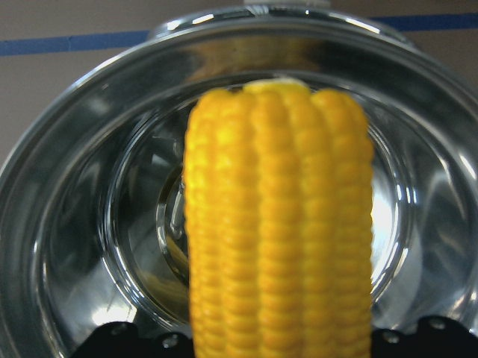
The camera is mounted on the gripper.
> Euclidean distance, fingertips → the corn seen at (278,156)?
About 9.7 cm.
